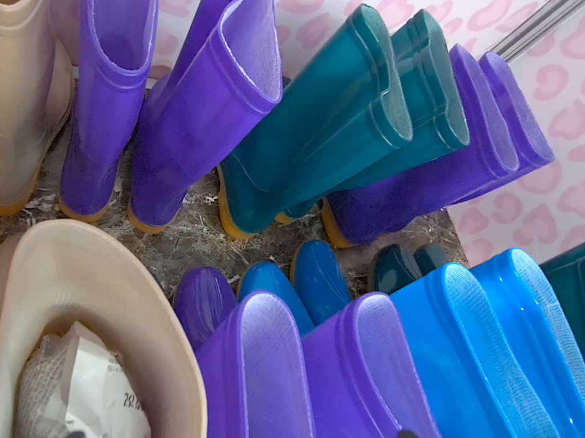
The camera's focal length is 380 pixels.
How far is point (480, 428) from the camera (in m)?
0.26
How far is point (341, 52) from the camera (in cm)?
39.5
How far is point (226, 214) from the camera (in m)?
0.53
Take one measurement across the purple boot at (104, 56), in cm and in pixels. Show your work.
Actual span ≈ 4.3 cm
Opposite edges: (79, 54), (151, 61)
Span in pixels = sqrt((151 - 79)^2 + (61 - 54)^2) = 72 px
